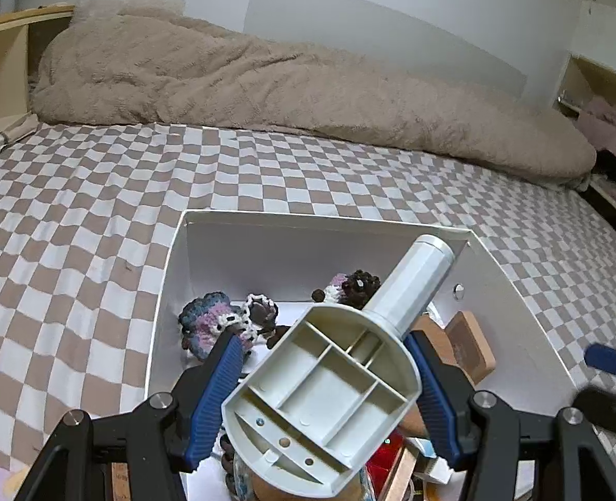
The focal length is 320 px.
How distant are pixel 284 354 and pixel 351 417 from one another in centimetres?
3.1

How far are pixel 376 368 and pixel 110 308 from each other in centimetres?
30.0

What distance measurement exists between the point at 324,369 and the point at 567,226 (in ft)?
3.280

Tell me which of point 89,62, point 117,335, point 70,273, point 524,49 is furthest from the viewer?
point 524,49

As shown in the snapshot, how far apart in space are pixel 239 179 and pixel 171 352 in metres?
0.367

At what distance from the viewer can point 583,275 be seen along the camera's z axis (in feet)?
1.750

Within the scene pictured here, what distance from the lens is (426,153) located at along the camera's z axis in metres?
0.831

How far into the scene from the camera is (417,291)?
111mm

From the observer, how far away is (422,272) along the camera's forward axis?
0.115 m

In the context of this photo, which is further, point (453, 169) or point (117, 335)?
point (453, 169)

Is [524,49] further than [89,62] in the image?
Yes

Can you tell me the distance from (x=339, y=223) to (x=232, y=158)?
36.2cm

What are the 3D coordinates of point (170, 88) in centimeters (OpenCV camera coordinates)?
(-32.2, -37.7, 62.6)

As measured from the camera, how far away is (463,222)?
22.84 inches

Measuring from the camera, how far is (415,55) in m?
0.931

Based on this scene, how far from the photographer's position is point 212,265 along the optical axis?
294 millimetres

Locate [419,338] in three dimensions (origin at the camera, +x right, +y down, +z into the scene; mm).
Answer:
(39, 30, 103)

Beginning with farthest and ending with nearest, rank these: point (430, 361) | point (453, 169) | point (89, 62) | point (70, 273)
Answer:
point (453, 169), point (89, 62), point (70, 273), point (430, 361)

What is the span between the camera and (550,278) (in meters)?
0.499

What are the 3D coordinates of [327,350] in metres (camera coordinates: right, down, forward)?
(0.006, 0.032, 0.100)

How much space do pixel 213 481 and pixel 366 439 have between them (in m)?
0.181

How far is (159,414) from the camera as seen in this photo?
0.070m

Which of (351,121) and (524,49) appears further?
(524,49)
